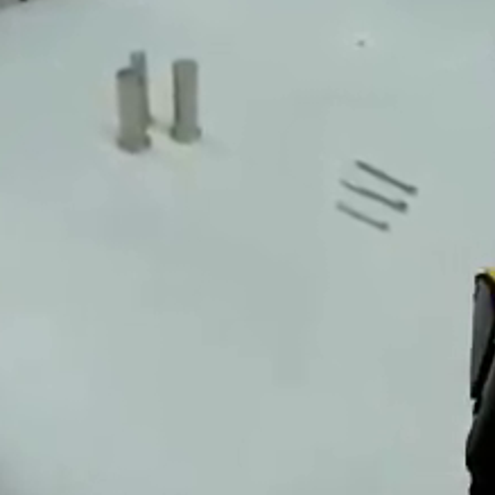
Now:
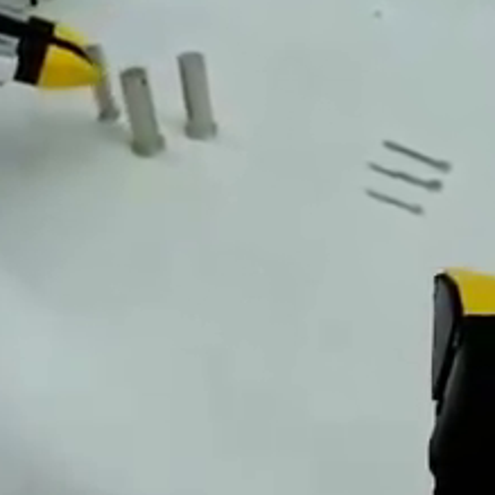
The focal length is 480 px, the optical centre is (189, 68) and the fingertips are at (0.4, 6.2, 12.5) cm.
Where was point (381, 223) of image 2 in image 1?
[350, 239]
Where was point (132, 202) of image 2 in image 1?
[111, 197]
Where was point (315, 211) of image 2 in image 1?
[288, 219]
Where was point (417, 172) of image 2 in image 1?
[385, 193]
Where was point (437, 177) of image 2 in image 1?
[403, 199]
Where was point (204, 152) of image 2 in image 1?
[187, 155]
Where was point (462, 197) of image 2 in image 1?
[427, 219]
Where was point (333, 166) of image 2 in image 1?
[307, 180]
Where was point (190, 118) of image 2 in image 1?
[177, 122]
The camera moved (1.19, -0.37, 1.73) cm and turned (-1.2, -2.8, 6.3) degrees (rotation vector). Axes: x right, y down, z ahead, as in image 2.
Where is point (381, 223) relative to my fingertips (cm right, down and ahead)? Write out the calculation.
Match in image 1: (350, 239)
Lens distortion: too large to triangulate
Estimated depth ≈ 25.6 cm
Right of the camera ≈ 11.3 cm
Down from the camera ≈ 9.2 cm
Offset = (right, down, depth) - fingertips = (11.3, 9.2, 25.6) - (0.4, 6.2, 12.5) = (10.9, 3.0, 13.1) cm
Between the fingers? no
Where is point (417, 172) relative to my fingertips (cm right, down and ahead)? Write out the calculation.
Match in image 1: (385, 193)
Lens distortion: too large to triangulate
Estimated depth ≈ 29.0 cm
Right of the camera ≈ 15.2 cm
Down from the camera ≈ 7.0 cm
Offset = (right, down, depth) - fingertips = (15.2, 7.0, 29.0) - (0.4, 6.2, 12.5) = (14.8, 0.8, 16.5) cm
Between the fingers? no
